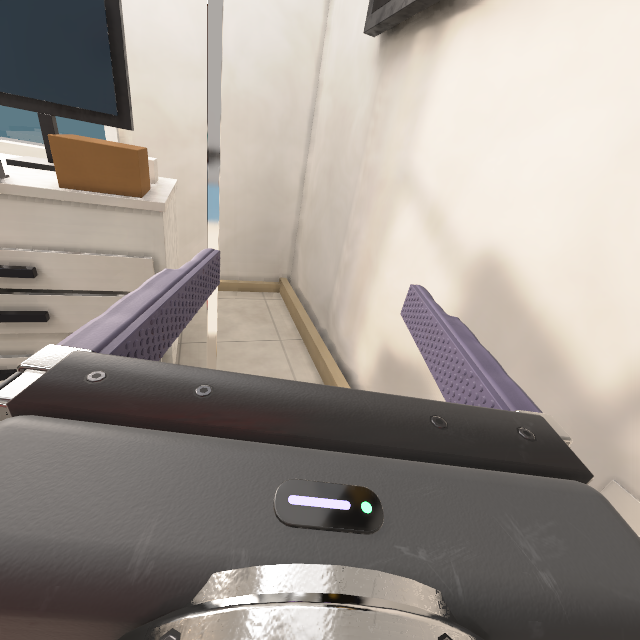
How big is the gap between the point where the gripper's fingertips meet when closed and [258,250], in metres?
2.354

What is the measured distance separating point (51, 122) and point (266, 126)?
1276 millimetres

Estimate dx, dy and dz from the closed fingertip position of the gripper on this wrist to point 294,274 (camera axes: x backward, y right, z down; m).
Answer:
(-2.340, -0.214, -0.362)

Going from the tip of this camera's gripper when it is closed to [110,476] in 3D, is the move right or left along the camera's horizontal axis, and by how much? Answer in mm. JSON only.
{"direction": "left", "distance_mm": 31}

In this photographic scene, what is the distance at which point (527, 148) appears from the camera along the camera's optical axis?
0.717 metres

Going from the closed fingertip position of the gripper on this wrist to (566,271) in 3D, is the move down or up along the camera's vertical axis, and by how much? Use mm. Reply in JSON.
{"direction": "up", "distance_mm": 79}

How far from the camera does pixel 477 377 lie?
119 mm

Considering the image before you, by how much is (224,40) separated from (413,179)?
1.578 m

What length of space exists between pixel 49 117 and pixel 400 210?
1.327 metres

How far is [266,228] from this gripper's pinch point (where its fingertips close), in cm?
231.6

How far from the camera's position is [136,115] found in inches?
70.69

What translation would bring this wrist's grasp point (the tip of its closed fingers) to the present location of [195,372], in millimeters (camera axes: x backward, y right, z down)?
(131, -28, 38)

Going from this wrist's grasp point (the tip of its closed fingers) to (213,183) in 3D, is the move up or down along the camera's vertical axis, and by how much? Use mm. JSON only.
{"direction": "up", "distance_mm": 311}

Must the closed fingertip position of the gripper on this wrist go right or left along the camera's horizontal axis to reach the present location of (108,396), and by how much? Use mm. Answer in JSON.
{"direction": "left", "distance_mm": 42}

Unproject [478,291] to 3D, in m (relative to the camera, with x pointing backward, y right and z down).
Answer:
(-0.847, 0.448, -0.081)

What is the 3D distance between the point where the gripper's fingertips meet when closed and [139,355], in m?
0.122

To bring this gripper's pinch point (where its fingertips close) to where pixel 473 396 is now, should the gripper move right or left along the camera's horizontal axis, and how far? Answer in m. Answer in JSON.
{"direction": "right", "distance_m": 0.064}

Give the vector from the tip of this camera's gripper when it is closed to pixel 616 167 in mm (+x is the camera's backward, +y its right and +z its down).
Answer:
(-356, 561, -262)

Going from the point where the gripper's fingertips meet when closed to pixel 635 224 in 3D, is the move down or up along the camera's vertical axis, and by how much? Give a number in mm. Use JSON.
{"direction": "up", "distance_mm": 147}

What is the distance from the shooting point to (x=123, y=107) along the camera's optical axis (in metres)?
1.124
